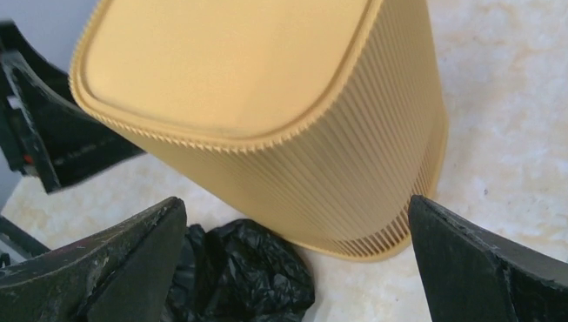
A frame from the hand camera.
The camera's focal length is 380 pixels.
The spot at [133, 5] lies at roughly 0.252 m from the camera.
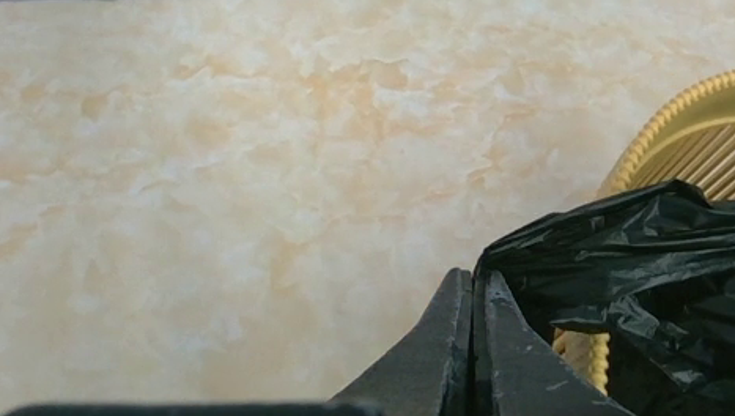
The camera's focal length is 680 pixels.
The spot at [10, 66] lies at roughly 0.488 m from the camera.
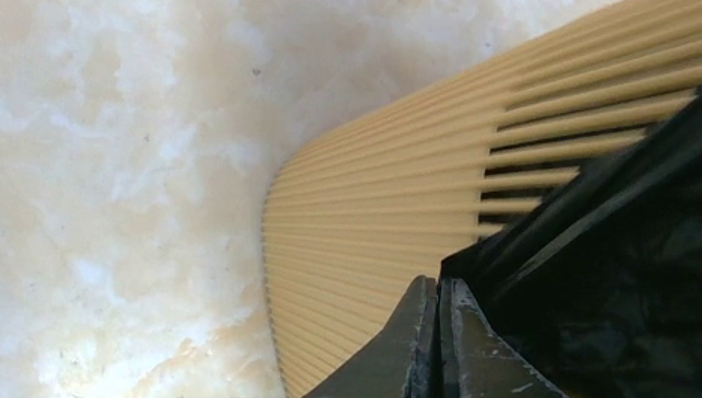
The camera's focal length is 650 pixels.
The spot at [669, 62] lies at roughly 0.143 m from the camera.
